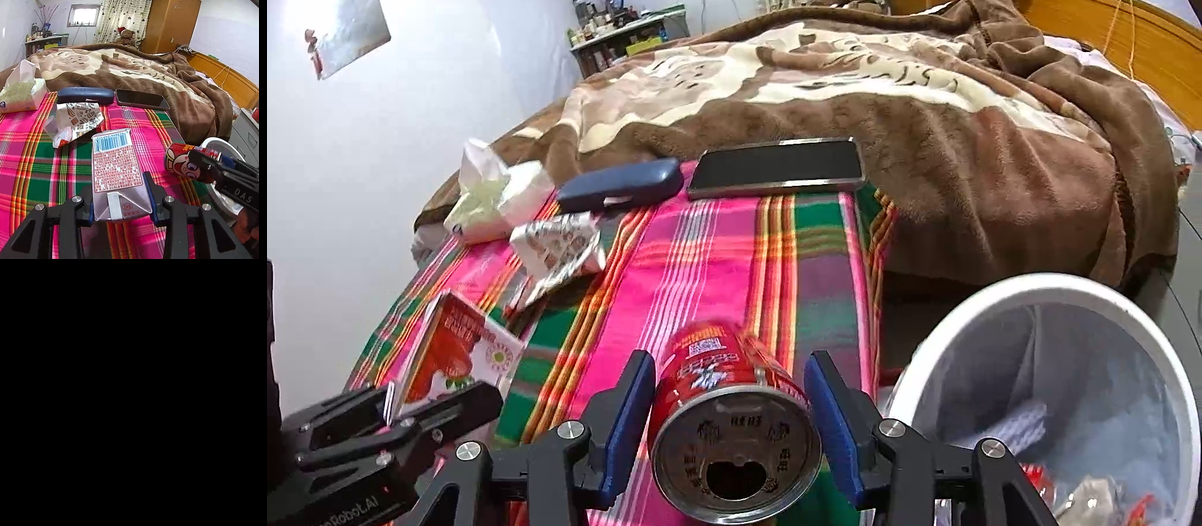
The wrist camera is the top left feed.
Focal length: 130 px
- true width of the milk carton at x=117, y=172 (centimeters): 3.8
